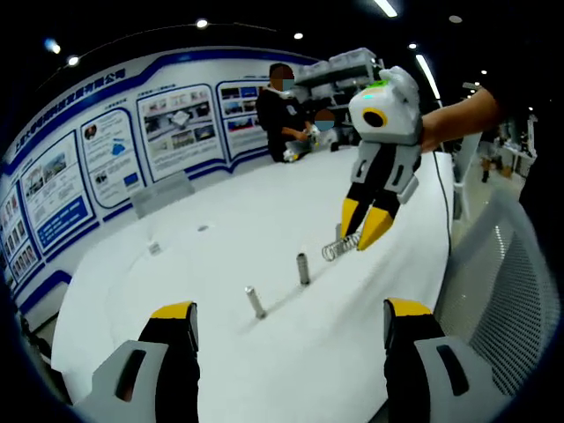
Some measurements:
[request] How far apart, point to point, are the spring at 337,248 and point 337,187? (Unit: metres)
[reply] 0.530 meters.
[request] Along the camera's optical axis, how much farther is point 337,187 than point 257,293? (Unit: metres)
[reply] 0.381 meters.
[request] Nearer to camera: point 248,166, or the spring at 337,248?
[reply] The spring at 337,248.
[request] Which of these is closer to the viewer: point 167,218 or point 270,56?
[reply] Point 167,218.
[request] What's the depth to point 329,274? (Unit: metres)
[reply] 0.296 meters.
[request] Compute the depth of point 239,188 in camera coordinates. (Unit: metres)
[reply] 0.909 meters.
